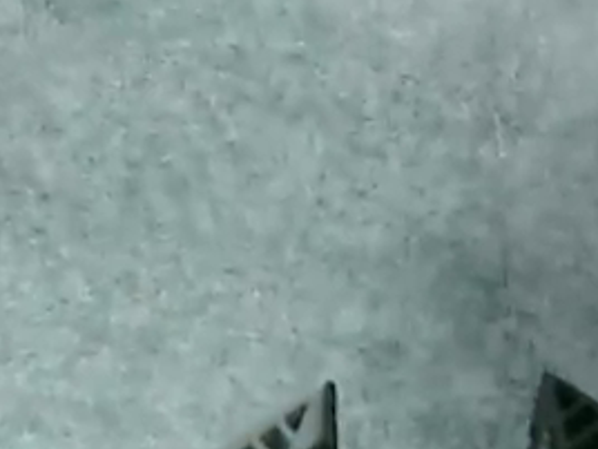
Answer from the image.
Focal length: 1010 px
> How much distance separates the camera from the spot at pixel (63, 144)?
18 centimeters
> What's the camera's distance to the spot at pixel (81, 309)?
18 centimeters
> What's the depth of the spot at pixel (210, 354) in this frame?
17 centimeters
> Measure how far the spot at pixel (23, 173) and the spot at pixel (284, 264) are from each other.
5 centimeters
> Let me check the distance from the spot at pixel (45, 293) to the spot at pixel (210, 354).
3 centimeters
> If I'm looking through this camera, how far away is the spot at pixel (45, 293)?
18 centimeters
